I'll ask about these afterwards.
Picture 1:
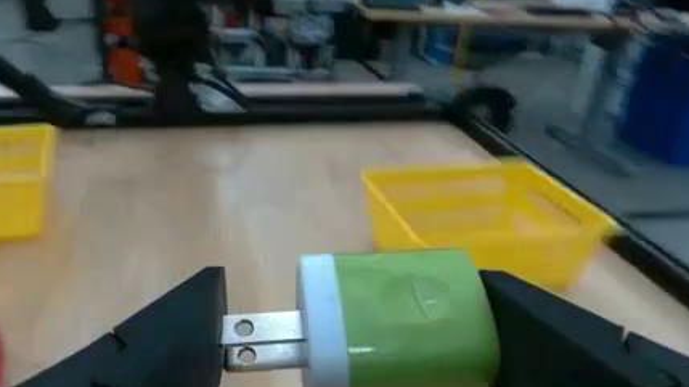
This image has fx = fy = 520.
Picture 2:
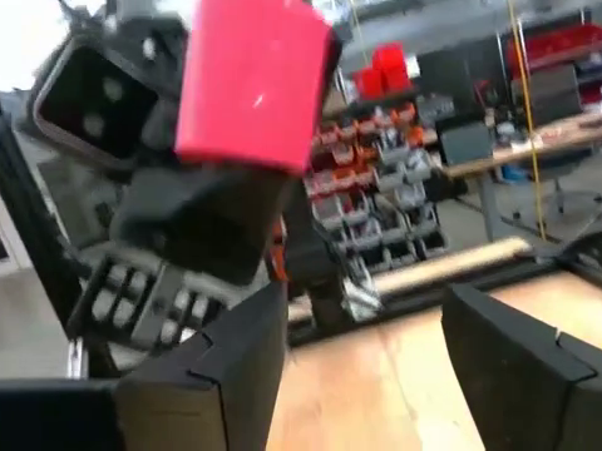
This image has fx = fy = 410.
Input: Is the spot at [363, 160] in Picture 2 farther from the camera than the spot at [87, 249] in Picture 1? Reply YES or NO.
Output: YES
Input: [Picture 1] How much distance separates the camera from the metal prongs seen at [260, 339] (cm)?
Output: 9.0
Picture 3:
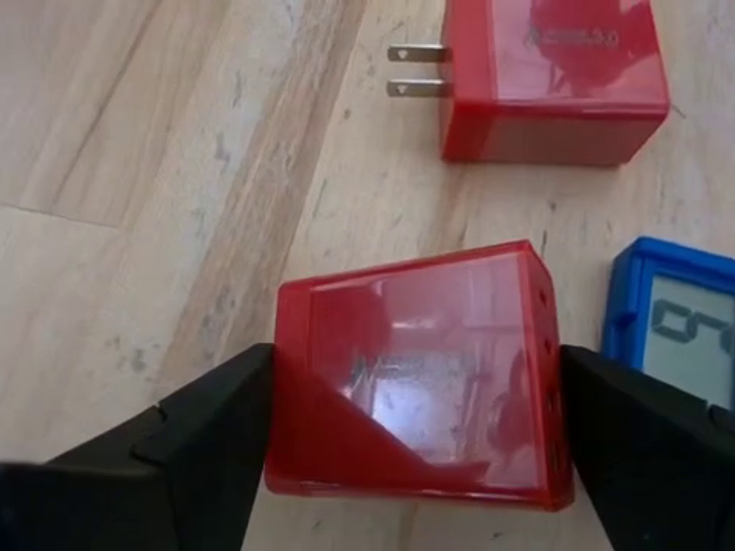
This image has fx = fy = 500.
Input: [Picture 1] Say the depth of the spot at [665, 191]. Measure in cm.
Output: 263.9
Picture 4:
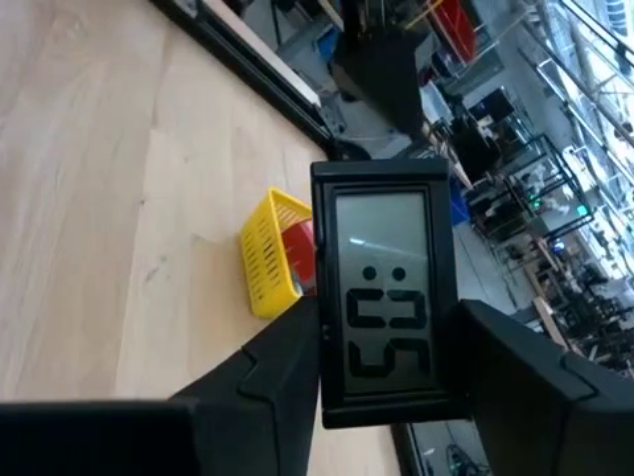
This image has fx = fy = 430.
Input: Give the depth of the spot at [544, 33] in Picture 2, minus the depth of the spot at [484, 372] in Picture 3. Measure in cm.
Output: 394.9
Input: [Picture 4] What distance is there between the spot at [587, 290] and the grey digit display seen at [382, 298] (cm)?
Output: 515.8
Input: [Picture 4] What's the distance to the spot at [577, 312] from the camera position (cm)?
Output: 289.8
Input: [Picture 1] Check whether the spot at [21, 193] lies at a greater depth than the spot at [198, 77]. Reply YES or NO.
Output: NO
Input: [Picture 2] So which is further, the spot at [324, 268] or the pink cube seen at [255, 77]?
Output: spot at [324, 268]
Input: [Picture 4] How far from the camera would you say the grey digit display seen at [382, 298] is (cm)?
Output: 9.9
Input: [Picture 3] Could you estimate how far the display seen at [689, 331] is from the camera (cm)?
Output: 12.0
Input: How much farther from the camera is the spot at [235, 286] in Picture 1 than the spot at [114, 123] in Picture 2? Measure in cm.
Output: 18.5
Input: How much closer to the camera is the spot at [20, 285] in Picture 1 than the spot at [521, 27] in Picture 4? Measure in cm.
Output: 461.4
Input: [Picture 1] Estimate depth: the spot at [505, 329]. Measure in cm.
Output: 9.1
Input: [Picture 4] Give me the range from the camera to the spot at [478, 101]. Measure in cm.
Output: 492.0
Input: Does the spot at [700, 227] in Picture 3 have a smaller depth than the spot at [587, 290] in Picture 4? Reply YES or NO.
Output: YES
